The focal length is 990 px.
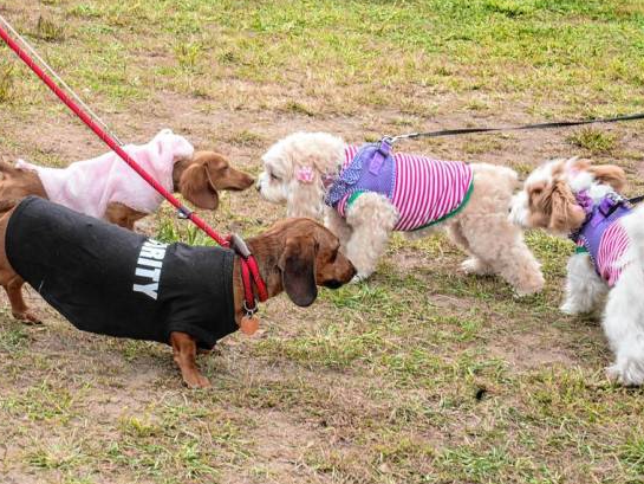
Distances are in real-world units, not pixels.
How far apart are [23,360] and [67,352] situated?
196 millimetres

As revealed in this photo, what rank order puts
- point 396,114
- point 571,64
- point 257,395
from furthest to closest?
point 571,64
point 396,114
point 257,395

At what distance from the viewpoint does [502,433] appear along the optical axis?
3676 millimetres

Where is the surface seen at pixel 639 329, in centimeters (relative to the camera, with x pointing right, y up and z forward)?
(133, -37, 415)

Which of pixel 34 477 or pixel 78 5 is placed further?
pixel 78 5

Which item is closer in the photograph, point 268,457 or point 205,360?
point 268,457

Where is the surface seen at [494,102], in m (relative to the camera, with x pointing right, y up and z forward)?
(1.46, 1.18, 8.34)

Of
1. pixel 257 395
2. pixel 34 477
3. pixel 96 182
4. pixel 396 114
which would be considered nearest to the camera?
pixel 34 477

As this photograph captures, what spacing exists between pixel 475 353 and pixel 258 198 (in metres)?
2.09

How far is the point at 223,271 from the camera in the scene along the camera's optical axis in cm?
376

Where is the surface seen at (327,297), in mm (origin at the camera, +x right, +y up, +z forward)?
(29, -273, 4835)

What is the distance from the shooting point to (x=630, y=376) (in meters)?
4.11

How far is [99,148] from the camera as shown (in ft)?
21.1

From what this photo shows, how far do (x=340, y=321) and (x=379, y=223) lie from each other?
26.1 inches

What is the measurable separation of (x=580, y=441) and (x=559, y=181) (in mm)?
1504

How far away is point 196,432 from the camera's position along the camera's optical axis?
11.4ft

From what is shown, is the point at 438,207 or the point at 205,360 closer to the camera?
the point at 205,360

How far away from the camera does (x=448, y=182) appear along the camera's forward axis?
199 inches

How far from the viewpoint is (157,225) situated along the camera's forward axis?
18.2 feet

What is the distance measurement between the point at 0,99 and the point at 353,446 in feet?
14.9

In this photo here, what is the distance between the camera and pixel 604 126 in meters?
7.86

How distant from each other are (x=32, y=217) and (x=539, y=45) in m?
7.38

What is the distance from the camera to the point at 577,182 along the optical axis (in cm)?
473
